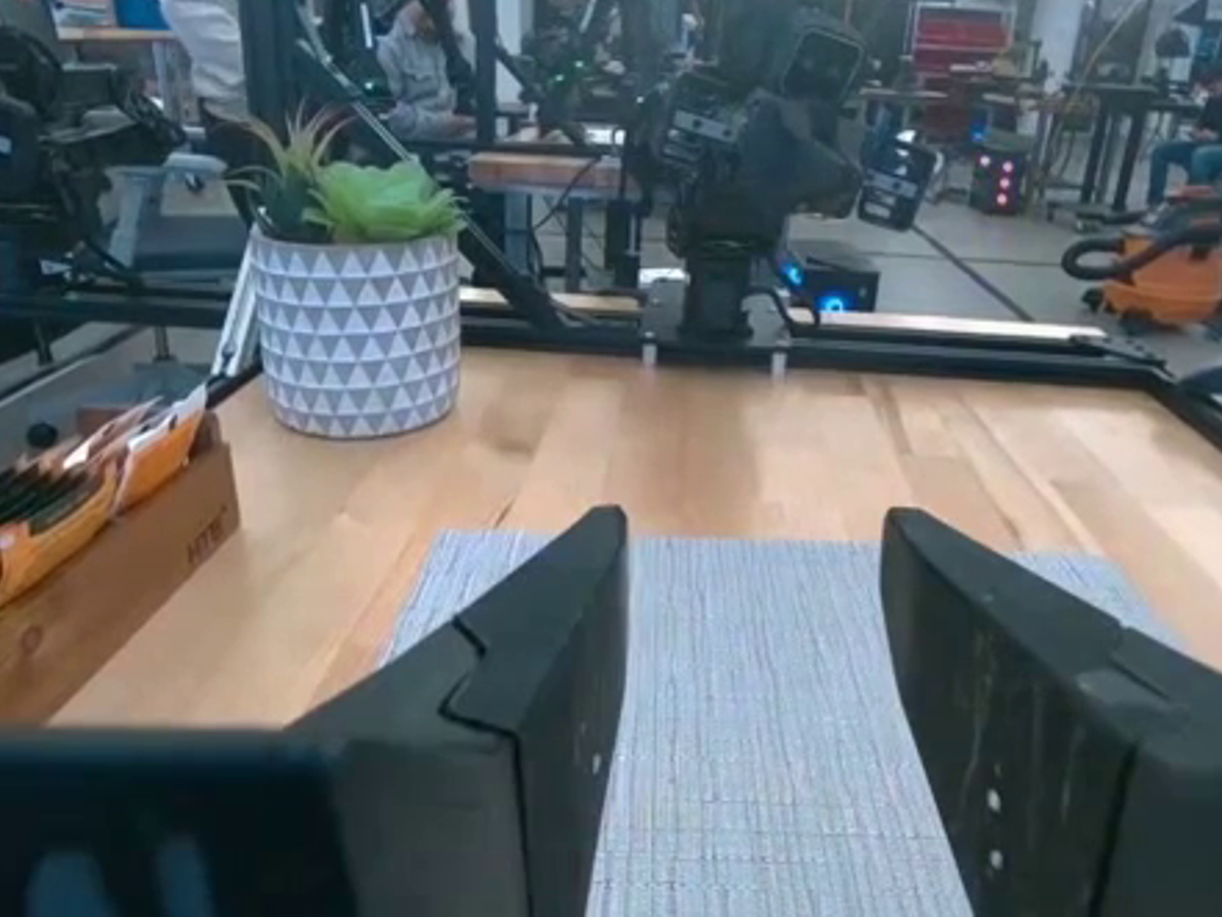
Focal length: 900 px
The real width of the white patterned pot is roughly 12.2 cm.
